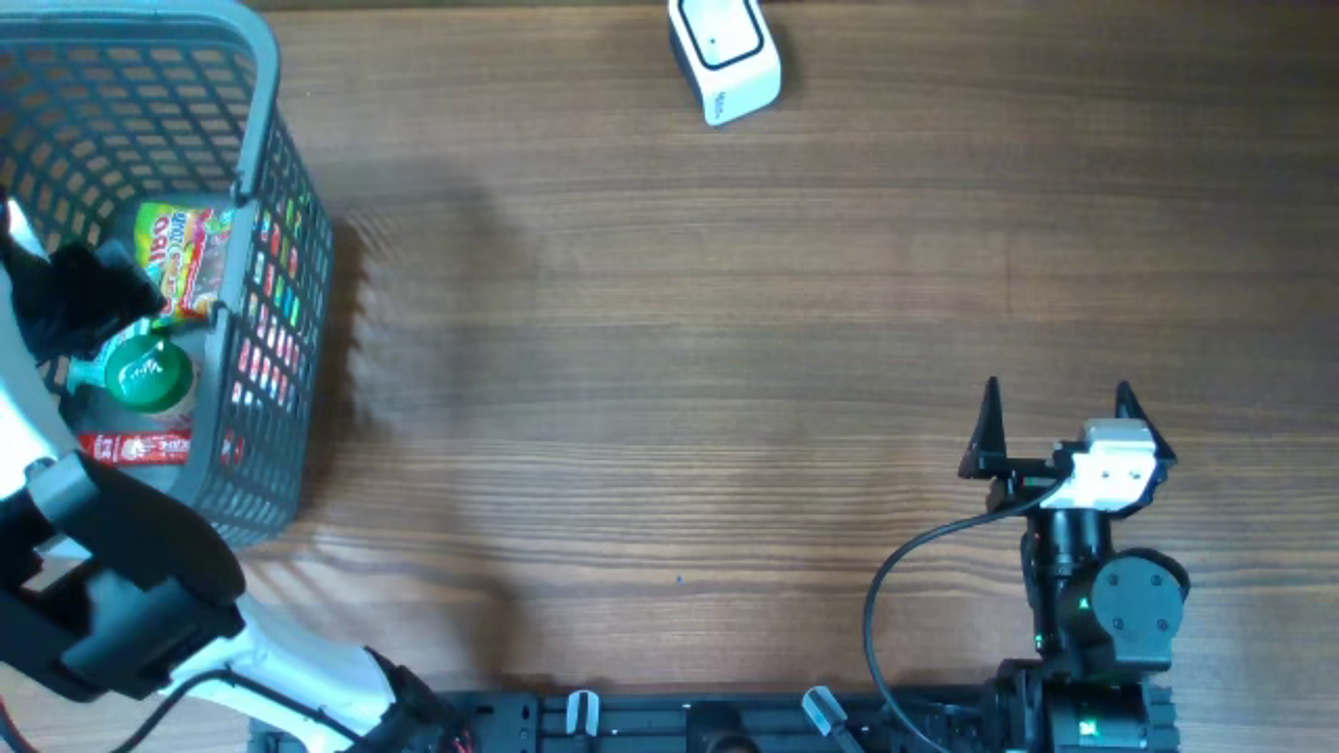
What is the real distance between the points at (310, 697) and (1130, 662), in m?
0.51
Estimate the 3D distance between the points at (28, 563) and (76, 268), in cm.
30.3
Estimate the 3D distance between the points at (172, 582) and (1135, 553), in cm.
55.2
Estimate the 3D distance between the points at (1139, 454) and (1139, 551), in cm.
12.7
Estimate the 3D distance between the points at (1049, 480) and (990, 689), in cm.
16.4
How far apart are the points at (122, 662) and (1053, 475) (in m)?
0.59
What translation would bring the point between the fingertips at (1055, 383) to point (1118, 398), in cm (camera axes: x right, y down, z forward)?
4.7, 1.1, -0.4
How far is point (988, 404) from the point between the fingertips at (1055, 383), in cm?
6.4
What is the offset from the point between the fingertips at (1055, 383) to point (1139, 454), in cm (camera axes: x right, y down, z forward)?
4.4, 5.2, -4.2
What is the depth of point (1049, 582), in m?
0.67
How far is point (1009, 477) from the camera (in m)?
0.68
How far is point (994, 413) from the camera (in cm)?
71.7
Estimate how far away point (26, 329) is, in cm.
63.8
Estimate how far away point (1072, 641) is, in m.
0.63
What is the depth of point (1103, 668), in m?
0.59
